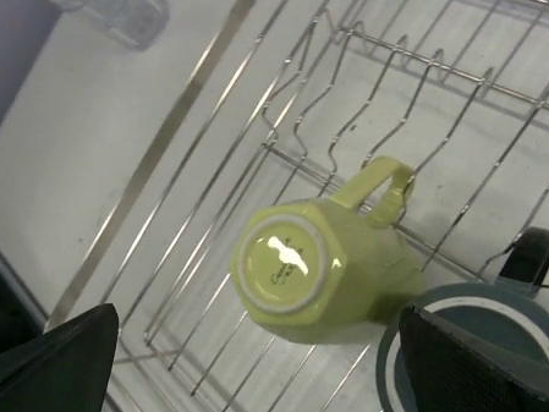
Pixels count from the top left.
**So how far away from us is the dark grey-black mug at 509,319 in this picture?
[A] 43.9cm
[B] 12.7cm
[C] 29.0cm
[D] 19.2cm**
[D] 19.2cm

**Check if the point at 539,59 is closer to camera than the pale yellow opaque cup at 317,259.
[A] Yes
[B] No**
[B] No

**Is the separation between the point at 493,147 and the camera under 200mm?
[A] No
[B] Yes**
[A] No

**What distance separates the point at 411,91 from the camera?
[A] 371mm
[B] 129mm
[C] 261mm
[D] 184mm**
[A] 371mm

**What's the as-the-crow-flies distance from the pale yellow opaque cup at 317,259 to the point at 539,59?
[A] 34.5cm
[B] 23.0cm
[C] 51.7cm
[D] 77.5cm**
[B] 23.0cm

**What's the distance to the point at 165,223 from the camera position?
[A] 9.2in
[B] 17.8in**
[B] 17.8in

